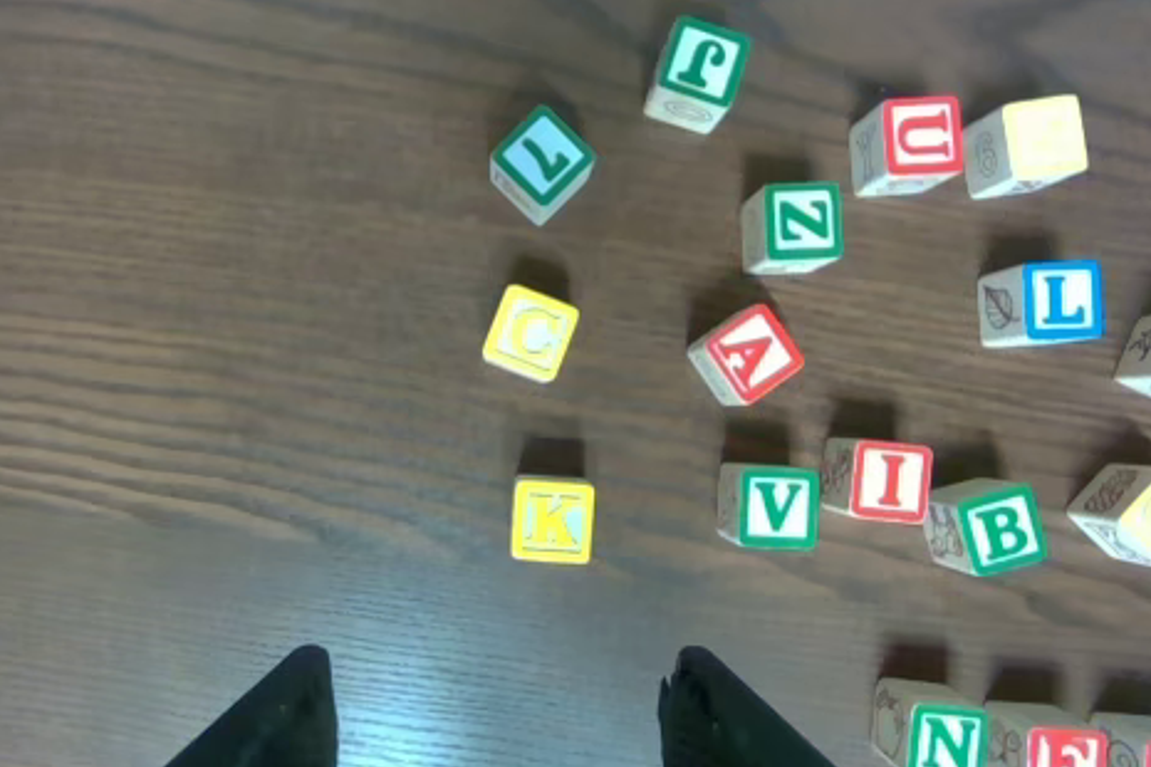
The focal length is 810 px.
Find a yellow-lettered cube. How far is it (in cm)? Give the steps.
Pixel: (533, 322)
Edges: (516, 371), (545, 295)
Apparent span = √((545 - 516)² + (371 - 295)²) = 81 px
Actual span ≈ 3.1 cm
Distance from the camera = focal length · actual span / apparent span = 810 · 3.1 / 81 = 31.0 cm
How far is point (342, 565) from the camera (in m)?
0.336
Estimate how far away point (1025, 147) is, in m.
0.307
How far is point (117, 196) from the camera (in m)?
0.338
